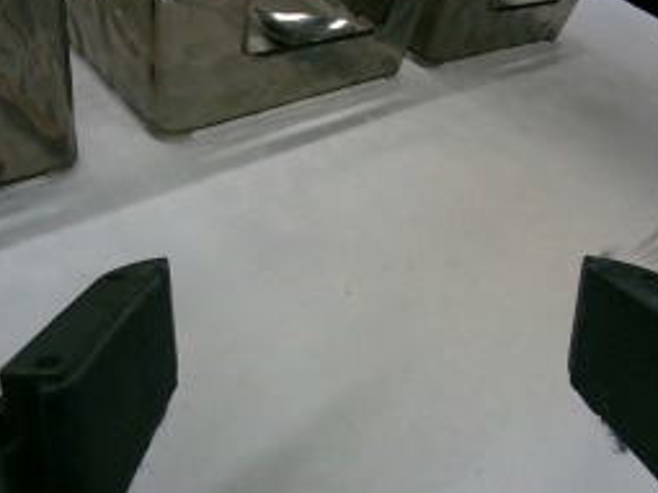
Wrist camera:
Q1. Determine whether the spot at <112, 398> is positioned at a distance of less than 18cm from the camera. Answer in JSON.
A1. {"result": true}

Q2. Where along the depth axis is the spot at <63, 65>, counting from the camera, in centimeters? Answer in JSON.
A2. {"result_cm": 17.5}

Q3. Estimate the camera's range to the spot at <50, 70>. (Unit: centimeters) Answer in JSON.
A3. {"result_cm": 17.2}

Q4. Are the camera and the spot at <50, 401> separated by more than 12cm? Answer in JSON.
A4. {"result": false}

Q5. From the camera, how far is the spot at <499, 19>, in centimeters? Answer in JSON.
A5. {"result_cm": 33.4}

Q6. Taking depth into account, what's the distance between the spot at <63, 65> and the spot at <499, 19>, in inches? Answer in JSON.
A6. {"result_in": 10.1}

